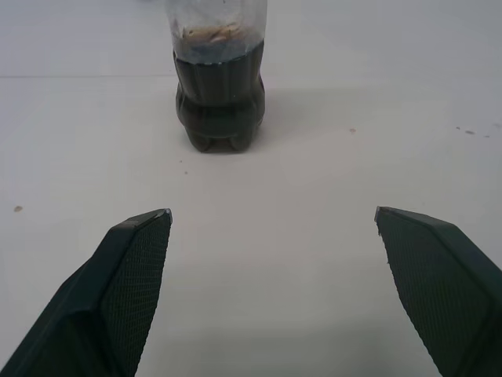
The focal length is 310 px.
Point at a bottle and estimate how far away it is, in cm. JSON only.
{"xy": [218, 34], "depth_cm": 15.5}
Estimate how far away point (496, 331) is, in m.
0.057
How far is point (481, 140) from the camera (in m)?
0.208
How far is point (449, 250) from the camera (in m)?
0.069
